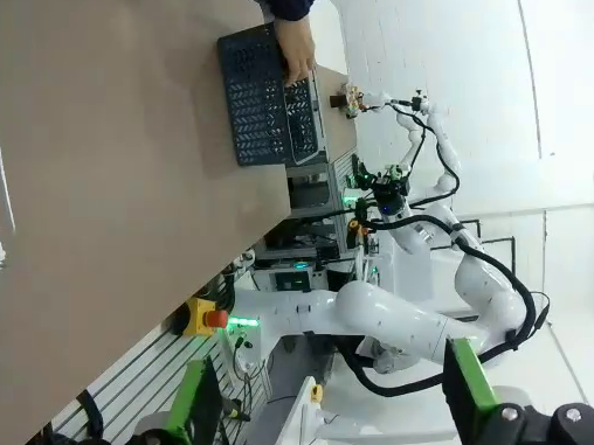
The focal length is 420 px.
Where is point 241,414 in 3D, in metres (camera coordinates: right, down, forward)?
(-0.148, 0.499, 1.027)

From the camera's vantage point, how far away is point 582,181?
11.964 ft

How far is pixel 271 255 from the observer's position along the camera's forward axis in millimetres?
2895

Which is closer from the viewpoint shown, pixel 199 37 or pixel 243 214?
pixel 199 37

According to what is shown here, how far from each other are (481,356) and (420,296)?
2.43 m

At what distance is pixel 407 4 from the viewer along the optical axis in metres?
3.83

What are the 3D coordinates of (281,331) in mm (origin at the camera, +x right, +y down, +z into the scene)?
(-39, 265, 1015)

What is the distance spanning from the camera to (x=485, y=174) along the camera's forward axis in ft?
13.04

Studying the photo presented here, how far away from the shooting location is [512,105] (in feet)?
12.26

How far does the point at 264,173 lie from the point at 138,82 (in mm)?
492

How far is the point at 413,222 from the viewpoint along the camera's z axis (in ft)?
3.84

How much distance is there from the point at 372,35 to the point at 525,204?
2.35 meters

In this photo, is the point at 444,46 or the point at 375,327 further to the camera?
the point at 444,46

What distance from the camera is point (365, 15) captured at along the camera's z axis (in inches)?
157.28

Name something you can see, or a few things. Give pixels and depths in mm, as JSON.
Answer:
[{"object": "basket", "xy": [244, 101], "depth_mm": 828}]

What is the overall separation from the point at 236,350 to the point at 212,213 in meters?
0.43

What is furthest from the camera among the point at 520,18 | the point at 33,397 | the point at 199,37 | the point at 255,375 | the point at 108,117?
the point at 520,18

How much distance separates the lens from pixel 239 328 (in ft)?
3.31
